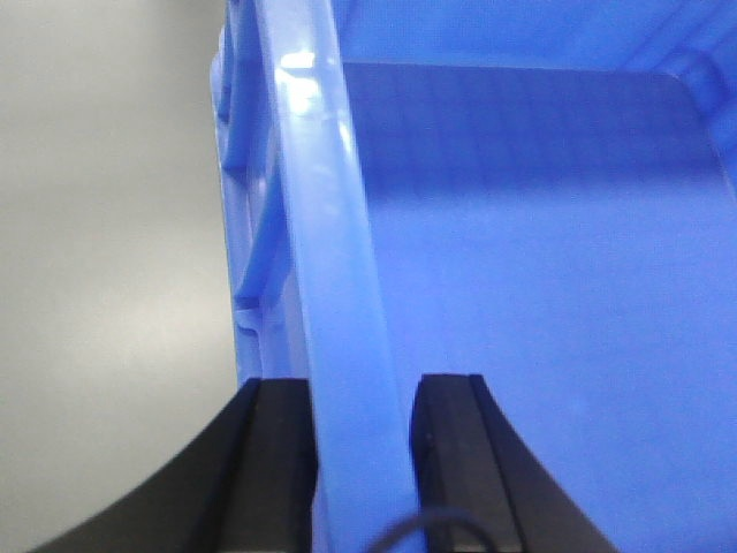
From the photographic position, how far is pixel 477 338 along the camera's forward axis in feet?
0.904

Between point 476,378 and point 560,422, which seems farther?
point 560,422

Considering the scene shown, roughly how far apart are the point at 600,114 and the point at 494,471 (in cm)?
32.5

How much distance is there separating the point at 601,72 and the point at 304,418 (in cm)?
34.8

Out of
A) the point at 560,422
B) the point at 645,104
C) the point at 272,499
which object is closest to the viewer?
the point at 272,499

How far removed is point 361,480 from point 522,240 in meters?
0.239

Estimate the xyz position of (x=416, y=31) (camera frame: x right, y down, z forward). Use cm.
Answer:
(3.2, -11.6, 30.0)

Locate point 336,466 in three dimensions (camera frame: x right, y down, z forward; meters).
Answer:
(-0.003, 0.034, 0.090)

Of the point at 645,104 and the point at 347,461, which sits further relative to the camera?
the point at 645,104

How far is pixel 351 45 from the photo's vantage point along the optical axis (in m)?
0.316

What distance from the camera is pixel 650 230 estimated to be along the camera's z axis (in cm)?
33.3

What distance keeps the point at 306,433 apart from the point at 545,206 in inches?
10.23

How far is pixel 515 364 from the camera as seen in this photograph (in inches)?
11.01

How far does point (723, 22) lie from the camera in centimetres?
36.2

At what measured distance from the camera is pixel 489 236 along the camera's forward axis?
0.305 metres

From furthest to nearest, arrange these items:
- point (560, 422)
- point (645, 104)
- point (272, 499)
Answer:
point (645, 104) → point (560, 422) → point (272, 499)

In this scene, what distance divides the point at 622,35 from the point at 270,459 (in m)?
0.347

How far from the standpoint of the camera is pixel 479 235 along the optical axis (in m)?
0.305

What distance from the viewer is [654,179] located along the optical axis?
34.9cm

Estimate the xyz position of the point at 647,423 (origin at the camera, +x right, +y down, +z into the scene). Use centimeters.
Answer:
(14.5, 8.5, 28.4)

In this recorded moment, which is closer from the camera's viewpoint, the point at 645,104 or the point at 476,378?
the point at 476,378

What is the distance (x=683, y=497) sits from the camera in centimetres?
28.8

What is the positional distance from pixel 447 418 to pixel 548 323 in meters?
0.218
